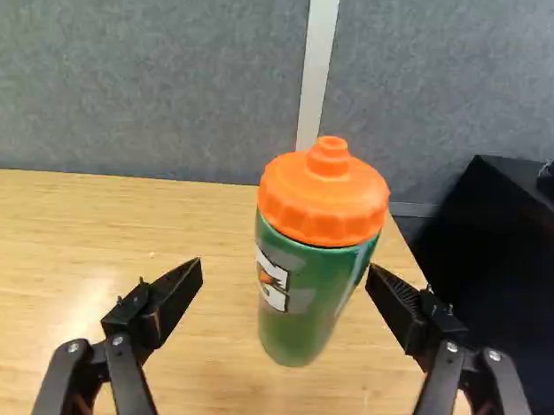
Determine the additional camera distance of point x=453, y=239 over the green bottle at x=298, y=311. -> by 31.2 cm
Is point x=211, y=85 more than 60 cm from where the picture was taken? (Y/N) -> N.
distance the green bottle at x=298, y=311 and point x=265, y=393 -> It's about 13.1 cm.
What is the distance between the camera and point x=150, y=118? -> About 43.0 cm from the camera.
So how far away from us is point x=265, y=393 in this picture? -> Looks like 19.8 cm.
